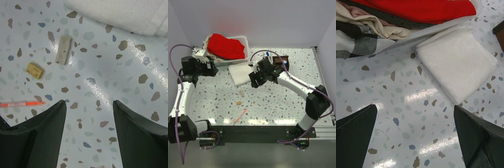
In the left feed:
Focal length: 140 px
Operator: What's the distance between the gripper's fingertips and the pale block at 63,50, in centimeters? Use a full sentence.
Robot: From the fingertips, the distance to the pale block at 63,50 comes to 15.0 centimeters.
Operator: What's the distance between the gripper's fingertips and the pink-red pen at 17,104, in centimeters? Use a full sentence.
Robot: From the fingertips, the distance to the pink-red pen at 17,104 comes to 24.1 centimeters.
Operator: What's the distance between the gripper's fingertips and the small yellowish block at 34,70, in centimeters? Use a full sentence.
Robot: From the fingertips, the distance to the small yellowish block at 34,70 comes to 18.1 centimeters.
